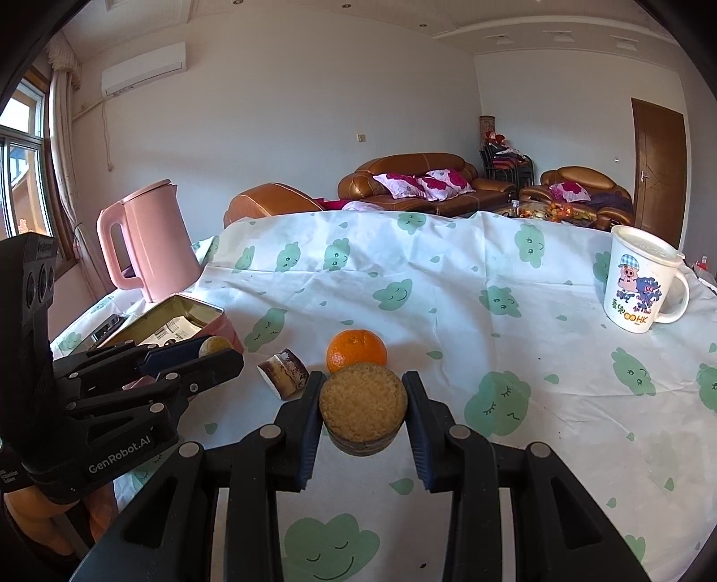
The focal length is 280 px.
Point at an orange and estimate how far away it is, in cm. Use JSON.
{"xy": [352, 346], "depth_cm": 20.1}
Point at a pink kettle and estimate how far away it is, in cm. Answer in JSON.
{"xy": [165, 263], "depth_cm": 40.9}
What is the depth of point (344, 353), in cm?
20.0
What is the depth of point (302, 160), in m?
2.36
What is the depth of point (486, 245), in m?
0.34
